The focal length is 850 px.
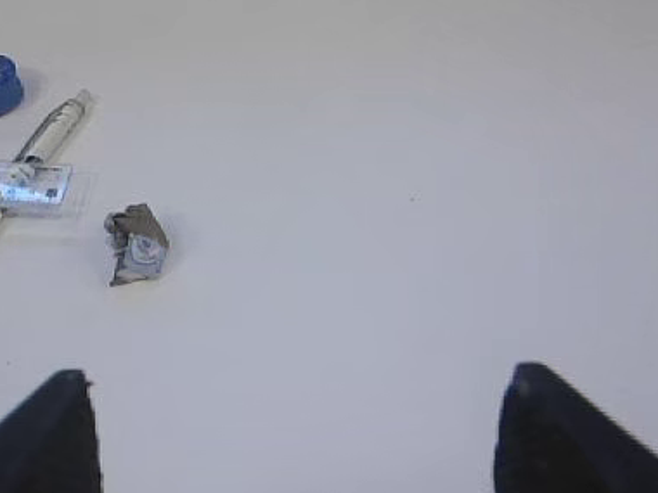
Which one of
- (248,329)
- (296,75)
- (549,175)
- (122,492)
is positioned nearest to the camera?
(122,492)

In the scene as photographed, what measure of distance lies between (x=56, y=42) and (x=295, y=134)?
0.523ft

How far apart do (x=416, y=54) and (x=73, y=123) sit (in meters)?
0.198

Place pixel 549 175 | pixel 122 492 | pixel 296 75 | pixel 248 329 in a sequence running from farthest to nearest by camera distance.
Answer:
1. pixel 296 75
2. pixel 549 175
3. pixel 248 329
4. pixel 122 492

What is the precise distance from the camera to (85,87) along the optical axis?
470 millimetres

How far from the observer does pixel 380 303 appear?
0.390 metres

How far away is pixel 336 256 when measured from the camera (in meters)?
0.404

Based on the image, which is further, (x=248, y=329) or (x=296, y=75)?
(x=296, y=75)

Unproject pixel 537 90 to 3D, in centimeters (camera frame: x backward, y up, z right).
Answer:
(-47.5, 8.7, 11.6)

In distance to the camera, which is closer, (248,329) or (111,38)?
(248,329)

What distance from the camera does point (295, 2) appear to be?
51.8 centimetres

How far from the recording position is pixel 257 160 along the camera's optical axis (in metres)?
0.440

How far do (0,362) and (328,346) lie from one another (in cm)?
14.2

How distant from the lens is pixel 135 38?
0.495 m

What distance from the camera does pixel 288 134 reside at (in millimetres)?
452

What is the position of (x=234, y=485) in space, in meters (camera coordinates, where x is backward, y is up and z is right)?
(-0.338, -0.094, -0.037)

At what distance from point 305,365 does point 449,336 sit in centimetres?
6.6

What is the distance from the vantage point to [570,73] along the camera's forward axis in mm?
485

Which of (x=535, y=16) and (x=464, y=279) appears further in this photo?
(x=535, y=16)

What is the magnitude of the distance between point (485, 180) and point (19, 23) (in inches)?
11.45

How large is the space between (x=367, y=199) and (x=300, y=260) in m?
0.050

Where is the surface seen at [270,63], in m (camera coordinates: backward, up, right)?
(-0.485, 0.106, -0.033)

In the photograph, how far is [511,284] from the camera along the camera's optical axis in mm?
398
